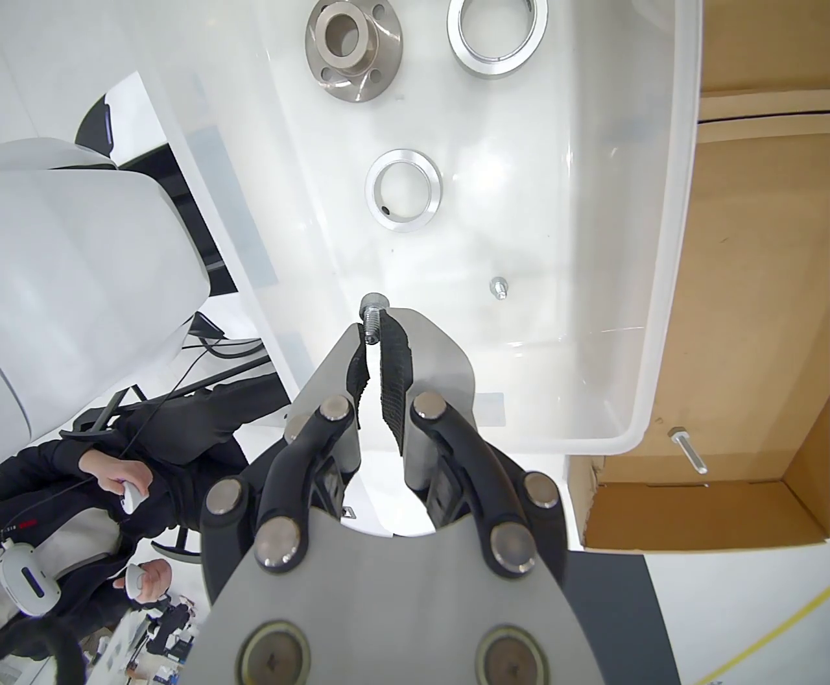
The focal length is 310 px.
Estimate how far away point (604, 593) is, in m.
0.72
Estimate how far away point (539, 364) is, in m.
0.25
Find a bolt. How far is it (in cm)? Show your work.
Position in the image: (687, 449)
Opposite edges: (673, 427), (705, 474)
Apparent size = √((705 - 673)² + (474 - 427)²) = 57 px
Actual size ≈ 4.3 cm
Distance = focal length × actual size / apparent size = 310 × 4.3 / 57 = 23.4 cm
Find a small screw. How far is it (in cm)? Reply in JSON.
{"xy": [371, 311], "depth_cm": 13.0}
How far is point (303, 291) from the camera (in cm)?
21.7
